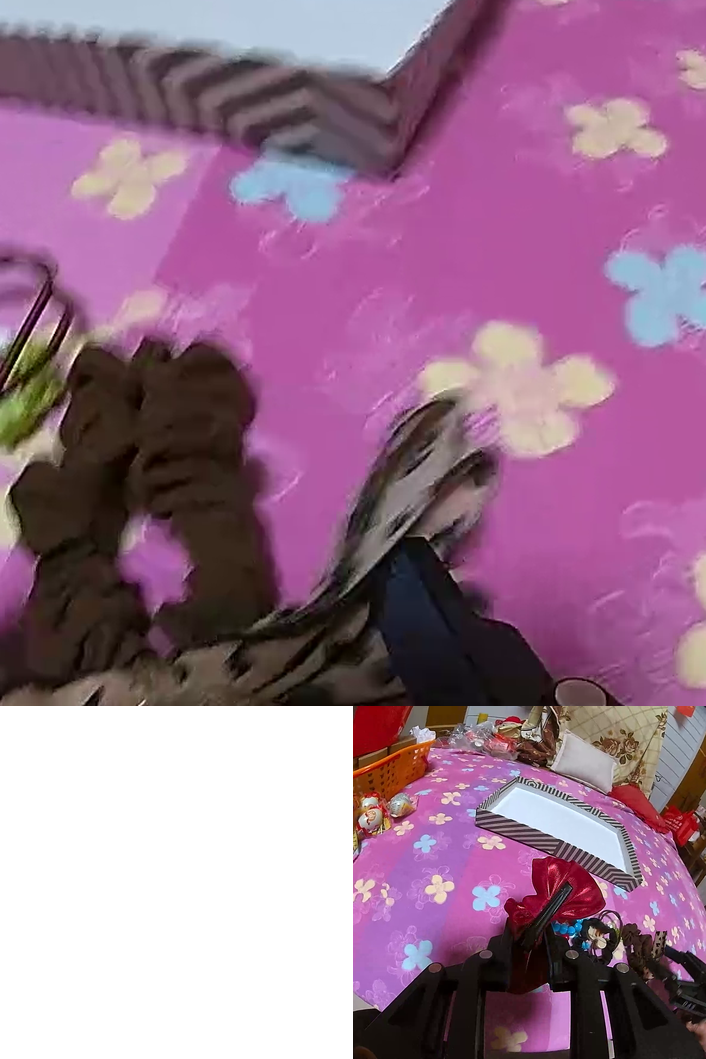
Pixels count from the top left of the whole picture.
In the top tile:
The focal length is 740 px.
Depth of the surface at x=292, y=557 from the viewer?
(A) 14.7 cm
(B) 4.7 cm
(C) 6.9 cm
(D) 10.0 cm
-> (A)
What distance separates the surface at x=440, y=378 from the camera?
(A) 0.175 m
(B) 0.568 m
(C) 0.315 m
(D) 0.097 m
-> (A)
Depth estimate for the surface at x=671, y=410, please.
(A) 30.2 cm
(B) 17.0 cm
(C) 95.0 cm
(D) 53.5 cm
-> (B)
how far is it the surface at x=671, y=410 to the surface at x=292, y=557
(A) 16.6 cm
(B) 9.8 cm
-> (B)
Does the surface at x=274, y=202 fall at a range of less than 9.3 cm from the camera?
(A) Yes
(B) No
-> (B)
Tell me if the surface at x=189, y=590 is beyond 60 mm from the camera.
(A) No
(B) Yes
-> (B)
